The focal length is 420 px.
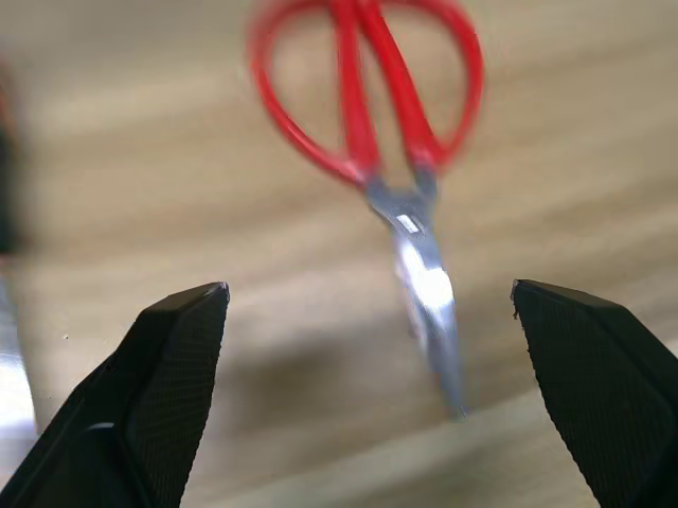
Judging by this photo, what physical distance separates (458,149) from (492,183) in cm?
1.9

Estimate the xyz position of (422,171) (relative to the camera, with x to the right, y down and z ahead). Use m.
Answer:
(0.032, -0.032, 0.161)

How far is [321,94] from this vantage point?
6.73 inches

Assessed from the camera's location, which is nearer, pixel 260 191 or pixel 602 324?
pixel 602 324

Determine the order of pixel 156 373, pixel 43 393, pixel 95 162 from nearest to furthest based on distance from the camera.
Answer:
pixel 156 373 < pixel 43 393 < pixel 95 162

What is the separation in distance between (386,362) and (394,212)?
0.055 meters

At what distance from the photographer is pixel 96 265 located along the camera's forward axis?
0.146 meters

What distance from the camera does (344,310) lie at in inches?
5.80

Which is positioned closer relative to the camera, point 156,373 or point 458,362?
point 156,373

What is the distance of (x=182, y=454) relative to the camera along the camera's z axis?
7.1cm

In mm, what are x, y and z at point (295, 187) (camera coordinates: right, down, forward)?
(-17, -26, 159)

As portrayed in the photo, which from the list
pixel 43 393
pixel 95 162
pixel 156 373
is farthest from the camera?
pixel 95 162

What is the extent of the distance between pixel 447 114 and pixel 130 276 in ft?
0.449

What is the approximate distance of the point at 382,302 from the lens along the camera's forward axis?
0.149 meters

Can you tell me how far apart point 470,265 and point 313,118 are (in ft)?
0.277

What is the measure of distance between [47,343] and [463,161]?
0.538 ft

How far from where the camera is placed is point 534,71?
18.0cm

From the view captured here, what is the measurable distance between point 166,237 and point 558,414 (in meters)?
0.131

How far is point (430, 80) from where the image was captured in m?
0.175

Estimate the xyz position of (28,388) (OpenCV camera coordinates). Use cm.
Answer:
(-10.1, 4.4, 13.5)

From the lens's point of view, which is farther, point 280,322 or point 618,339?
point 280,322

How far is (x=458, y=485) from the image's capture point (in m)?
0.132

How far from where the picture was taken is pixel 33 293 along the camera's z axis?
0.143 m
